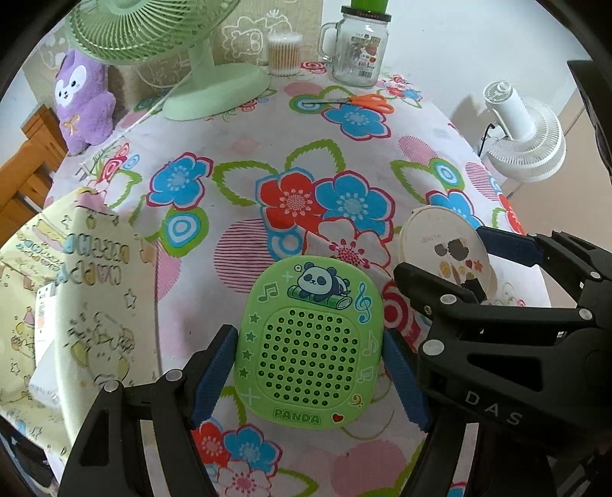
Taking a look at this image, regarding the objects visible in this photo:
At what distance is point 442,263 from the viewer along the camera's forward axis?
124 millimetres

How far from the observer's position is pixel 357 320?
4.51 inches

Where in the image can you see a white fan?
[528,145]

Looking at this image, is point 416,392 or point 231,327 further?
point 231,327

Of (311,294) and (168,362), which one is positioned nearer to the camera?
(311,294)

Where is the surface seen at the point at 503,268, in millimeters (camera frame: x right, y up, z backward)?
(205, -2, -183)

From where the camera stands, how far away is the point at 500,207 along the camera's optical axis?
0.213m

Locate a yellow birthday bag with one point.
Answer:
[77,299]

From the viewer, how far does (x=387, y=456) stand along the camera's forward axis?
0.407 feet

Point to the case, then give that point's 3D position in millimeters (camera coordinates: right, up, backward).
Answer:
[446, 249], at (86, 11, -128)

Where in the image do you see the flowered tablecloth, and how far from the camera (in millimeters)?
(244, 150), 217 millimeters

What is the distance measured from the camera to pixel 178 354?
145mm

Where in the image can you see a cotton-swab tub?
(284, 54)

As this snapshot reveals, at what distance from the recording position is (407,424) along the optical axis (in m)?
0.134

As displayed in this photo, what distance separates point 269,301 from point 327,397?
5.6 cm

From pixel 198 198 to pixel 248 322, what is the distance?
140 mm

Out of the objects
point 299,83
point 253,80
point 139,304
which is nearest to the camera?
point 139,304

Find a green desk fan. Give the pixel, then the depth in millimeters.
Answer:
(206,88), 241 millimeters

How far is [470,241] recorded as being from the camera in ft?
0.434

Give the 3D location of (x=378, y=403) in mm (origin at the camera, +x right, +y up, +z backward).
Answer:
(49, -96, -140)

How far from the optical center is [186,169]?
0.207 metres

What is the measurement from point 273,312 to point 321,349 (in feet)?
0.099

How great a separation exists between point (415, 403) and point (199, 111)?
0.360m
